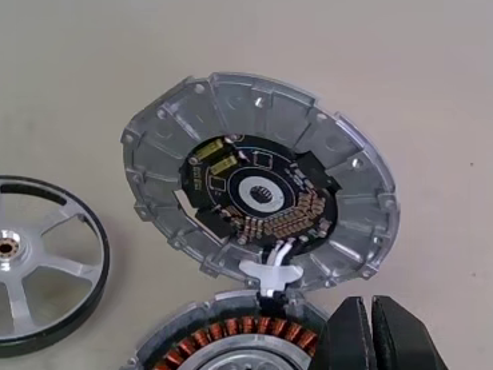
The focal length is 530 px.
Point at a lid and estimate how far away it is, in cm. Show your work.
Location: (259, 183)
Endpoints: (147, 106), (379, 267)
Apparent size = √((379 - 147)² + (267 - 106)²) = 282 px
Real size ≈ 9.0 cm
Depth = focal length · real size / apparent size = 530 · 9.0 / 282 = 16.9 cm
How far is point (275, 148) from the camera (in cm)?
15.7
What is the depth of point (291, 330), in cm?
20.0
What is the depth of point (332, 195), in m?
0.166
